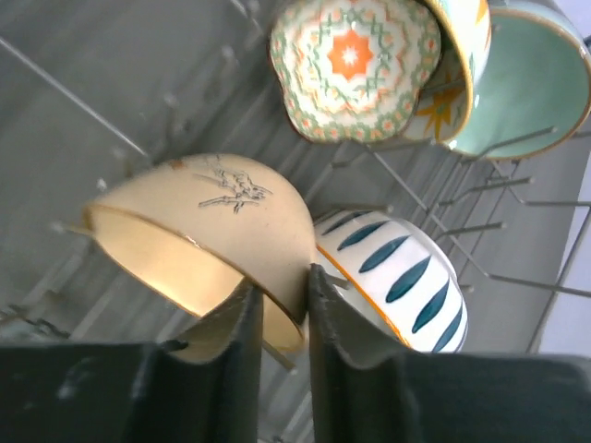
Q: Is the scalloped floral bowl seen at x=355, y=65 at a shallower depth than the pale teal-green bowl seen at x=522, y=87? Return JSON.
A: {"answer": true}
Q: What's the distance from my viewpoint to the tan-peach bowl seen at x=218, y=226? Use cm. Return JSON.
A: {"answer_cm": 11.6}
Q: the camera and point x=545, y=236 more than 31cm apart? Return JSON.
A: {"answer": true}
